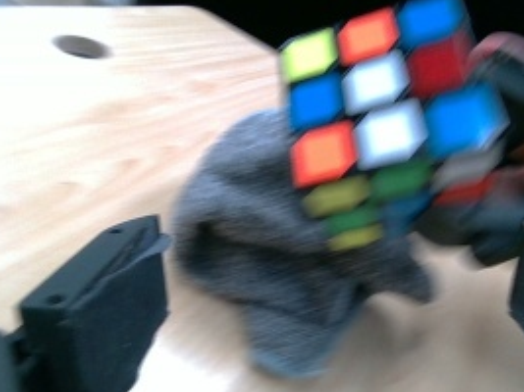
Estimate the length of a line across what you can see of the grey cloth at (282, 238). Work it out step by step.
Real size ~ 12.8 cm
Edge pixels: (210, 147), (350, 324)
Apparent size = sqrt((350 - 210)**2 + (324 - 147)**2) = 226 px
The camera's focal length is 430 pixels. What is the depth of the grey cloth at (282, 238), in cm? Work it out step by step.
Depth = focal length * real size / apparent size = 430 * 12.8 / 226 = 24.4 cm
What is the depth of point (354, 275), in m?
0.228
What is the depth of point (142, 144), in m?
0.320
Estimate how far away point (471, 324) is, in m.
0.299
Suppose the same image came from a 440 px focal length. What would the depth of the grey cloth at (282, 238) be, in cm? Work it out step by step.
Depth = focal length * real size / apparent size = 440 * 12.8 / 226 = 24.9 cm
